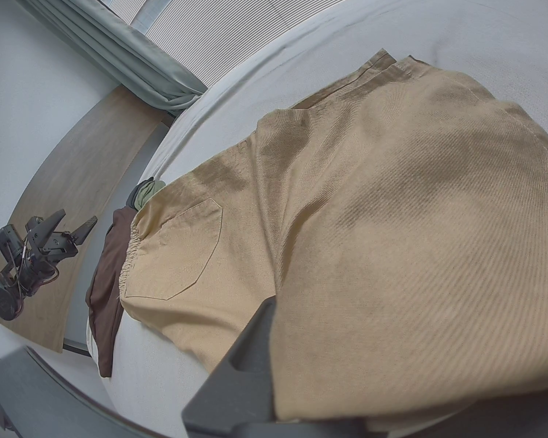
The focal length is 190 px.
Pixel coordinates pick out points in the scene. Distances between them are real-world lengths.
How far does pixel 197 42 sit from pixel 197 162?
1060mm

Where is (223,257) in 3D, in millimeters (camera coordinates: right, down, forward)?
(-54, 42, 200)

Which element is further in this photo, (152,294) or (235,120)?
(235,120)

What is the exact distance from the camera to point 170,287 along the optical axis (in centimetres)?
20.5

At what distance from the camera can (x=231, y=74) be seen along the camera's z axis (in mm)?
800

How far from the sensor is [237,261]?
184 mm

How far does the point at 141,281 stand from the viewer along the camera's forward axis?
9.44 inches

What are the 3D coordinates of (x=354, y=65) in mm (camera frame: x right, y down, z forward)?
(104, -199, 187)

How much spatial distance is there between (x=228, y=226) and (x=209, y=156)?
20.5cm

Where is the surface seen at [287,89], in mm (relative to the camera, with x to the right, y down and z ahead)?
(20, -213, 270)

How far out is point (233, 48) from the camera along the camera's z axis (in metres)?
0.848

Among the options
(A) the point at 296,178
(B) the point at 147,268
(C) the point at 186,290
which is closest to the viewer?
(A) the point at 296,178

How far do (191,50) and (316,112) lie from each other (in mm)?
1244

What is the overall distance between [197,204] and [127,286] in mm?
184

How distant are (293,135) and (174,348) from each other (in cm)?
25.5

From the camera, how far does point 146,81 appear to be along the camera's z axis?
2.851 ft

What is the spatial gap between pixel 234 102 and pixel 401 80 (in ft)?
1.266

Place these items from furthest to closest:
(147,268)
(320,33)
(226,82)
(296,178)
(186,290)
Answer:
(226,82) > (320,33) > (147,268) > (186,290) > (296,178)

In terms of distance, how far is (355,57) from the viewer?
0.196m

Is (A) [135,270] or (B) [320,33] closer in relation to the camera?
(A) [135,270]

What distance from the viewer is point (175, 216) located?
0.255 m

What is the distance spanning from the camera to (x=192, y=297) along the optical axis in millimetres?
180

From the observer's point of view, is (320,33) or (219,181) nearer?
(219,181)
